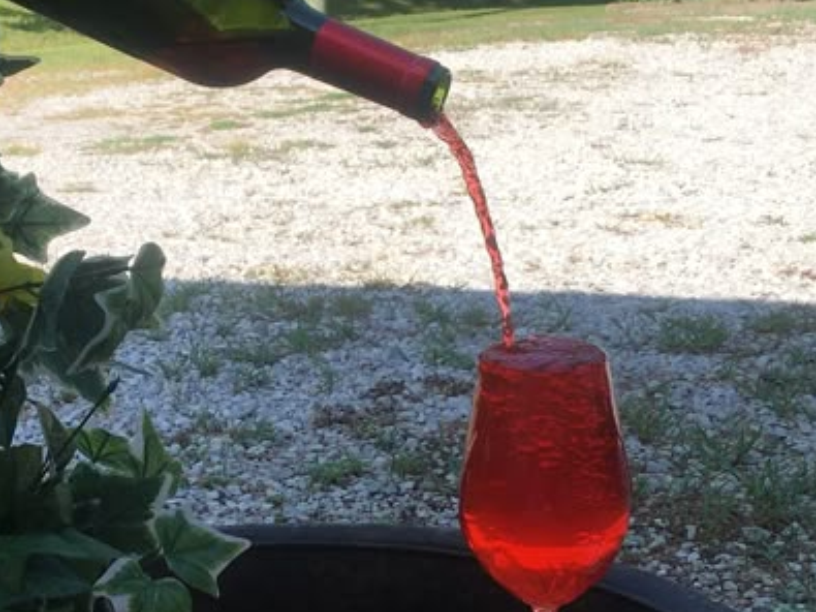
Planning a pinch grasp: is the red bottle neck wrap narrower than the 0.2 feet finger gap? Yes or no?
yes
